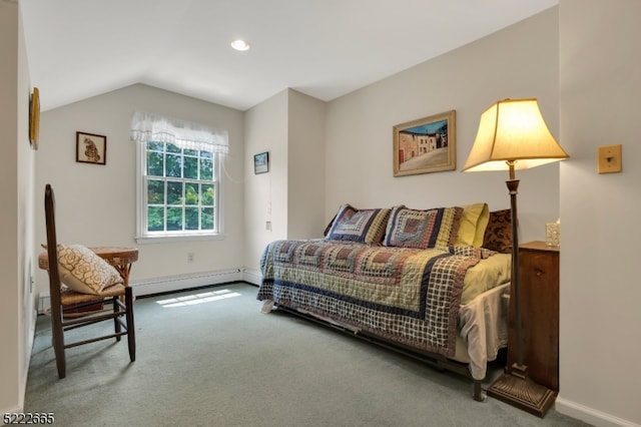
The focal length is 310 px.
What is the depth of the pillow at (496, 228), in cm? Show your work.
Edges: (500, 209), (500, 253)
Real size ≈ 33.3 cm
Size in the image = 253 - 209 = 44 px
Distance from the camera = focal length * real size / size in the image = 310 * 33.3 / 44 = 234.6 cm
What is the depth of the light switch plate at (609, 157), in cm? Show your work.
Edges: (610, 145), (610, 173)
Real size ≈ 12.4 cm
Size in the image = 173 - 145 = 28 px
Distance from the camera = focal length * real size / size in the image = 310 * 12.4 / 28 = 137.3 cm
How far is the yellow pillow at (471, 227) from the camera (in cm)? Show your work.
Edges: (476, 202), (469, 246)
Real size ≈ 33.9 cm
Size in the image = sqrt((476 - 469)^2 + (246 - 202)^2) = 45 px
Distance from the camera = focal length * real size / size in the image = 310 * 33.9 / 45 = 233.5 cm
